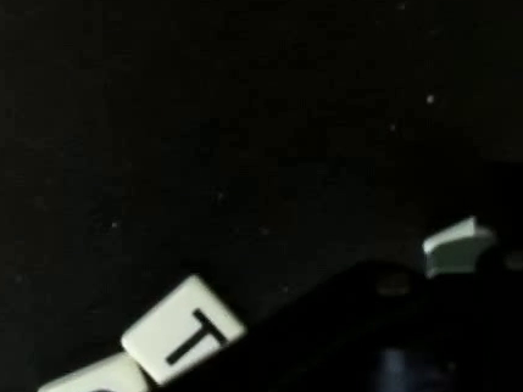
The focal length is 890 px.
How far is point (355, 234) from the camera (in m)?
0.182
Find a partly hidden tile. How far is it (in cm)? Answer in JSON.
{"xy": [190, 325], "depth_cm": 17.3}
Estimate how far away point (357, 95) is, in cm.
17.8
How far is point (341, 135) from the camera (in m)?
0.179
